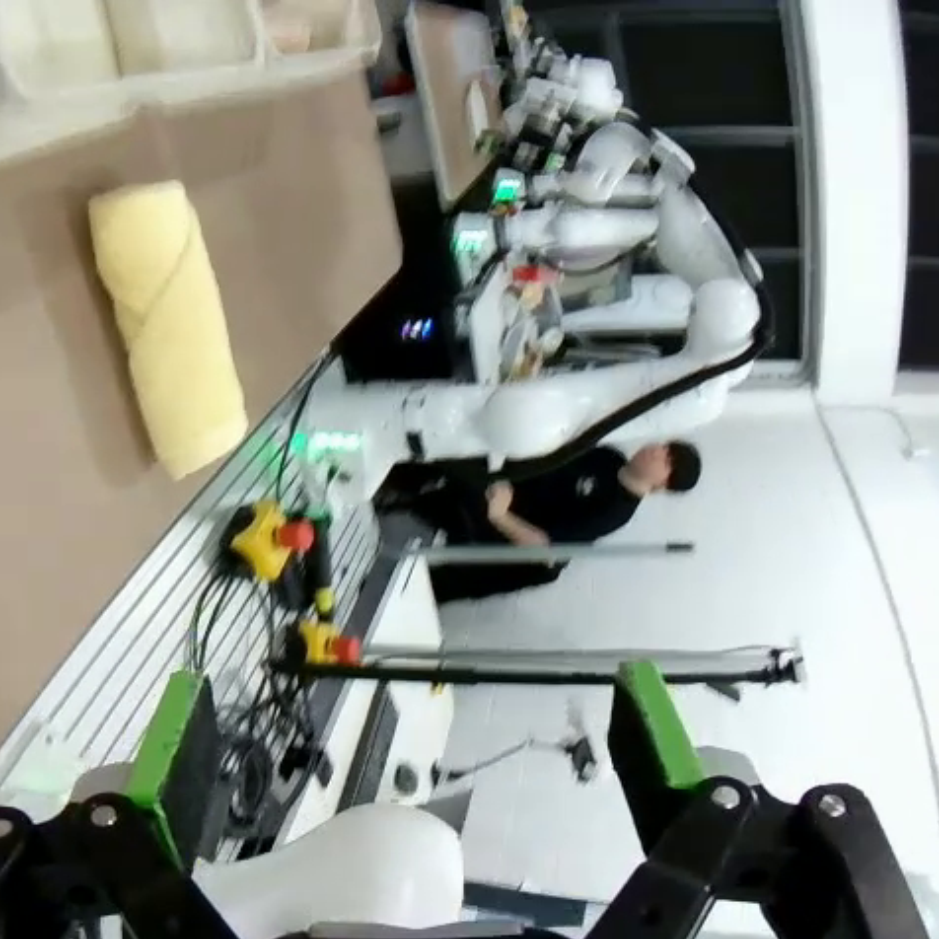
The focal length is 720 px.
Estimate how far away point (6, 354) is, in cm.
40.0
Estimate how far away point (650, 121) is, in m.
3.836
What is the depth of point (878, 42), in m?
2.894
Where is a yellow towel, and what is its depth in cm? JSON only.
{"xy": [154, 267], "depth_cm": 45.9}
